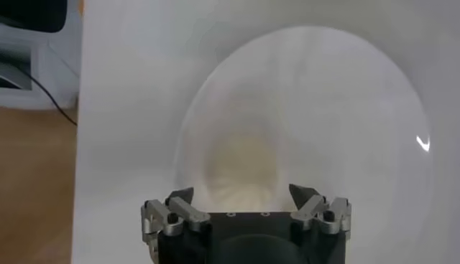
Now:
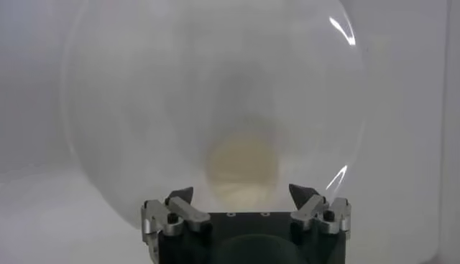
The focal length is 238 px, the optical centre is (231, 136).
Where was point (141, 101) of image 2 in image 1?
[231, 163]
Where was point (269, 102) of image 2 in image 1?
[338, 172]
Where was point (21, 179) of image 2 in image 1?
[127, 219]
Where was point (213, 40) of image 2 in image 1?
[296, 114]
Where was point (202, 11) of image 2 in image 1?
[290, 90]
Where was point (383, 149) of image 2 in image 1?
[443, 225]
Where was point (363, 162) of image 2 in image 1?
[421, 235]
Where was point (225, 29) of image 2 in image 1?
[307, 105]
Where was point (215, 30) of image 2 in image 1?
[299, 106]
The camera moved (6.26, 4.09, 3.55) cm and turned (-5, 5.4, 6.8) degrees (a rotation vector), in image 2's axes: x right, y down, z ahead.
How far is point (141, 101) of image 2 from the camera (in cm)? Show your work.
Same point in image 1: (231, 163)
Lens distortion: small
With the camera's turn undone = (231, 163) rotated by (5, -5.4, -6.8) degrees = (211, 143)
Shift in x = 211 − 141 = 70 px
Pixels from centre = 211 − 231 = -20 px
Depth = (focal length × move right − pixels from centre × move ahead) / shift = (238 × 6.26 − (-20) × 3.55) / 70 = (1489.88 − (-71)) / 70 = 1560.88 / 70 = 22.3 cm
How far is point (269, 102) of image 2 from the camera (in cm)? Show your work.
Same point in image 1: (338, 172)
Lens distortion: small
With the camera's turn undone = (338, 172) rotated by (5, -5.4, -6.8) degrees = (314, 139)
Shift in x = 314 − 269 = 45 px
Pixels from centre = 314 − 231 = 83 px
Depth = (focal length × move right − pixels from centre × move ahead) / shift = (238 × 6.26 − 83 × 3.55) / 45 = (1489.88 − 294.65) / 45 = 1195.23 / 45 = 26.6 cm
